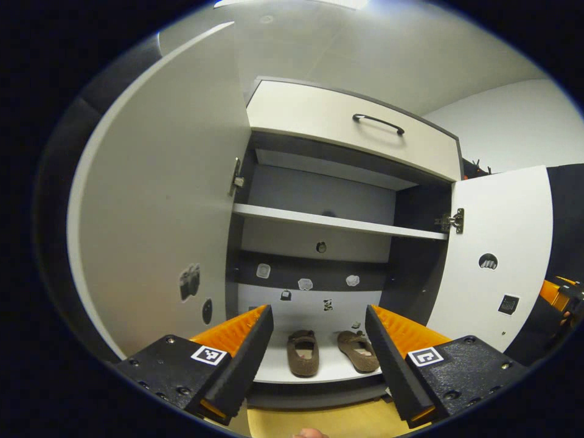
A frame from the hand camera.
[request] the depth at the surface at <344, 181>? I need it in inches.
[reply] 22 in.
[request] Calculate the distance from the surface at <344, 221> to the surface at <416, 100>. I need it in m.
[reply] 2.08 m.
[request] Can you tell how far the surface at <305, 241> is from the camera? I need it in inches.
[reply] 22 in.
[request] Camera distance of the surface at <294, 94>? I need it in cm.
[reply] 30 cm.
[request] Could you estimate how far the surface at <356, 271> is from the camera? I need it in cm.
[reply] 58 cm.
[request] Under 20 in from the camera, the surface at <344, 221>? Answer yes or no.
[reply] Yes.
